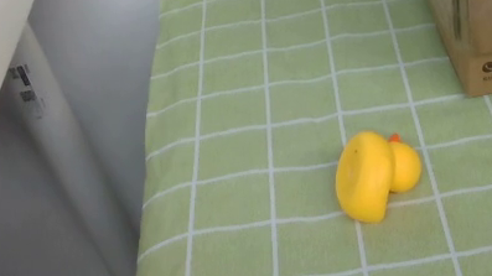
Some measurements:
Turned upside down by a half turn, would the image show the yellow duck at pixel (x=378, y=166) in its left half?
Yes
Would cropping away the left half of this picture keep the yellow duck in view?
Yes
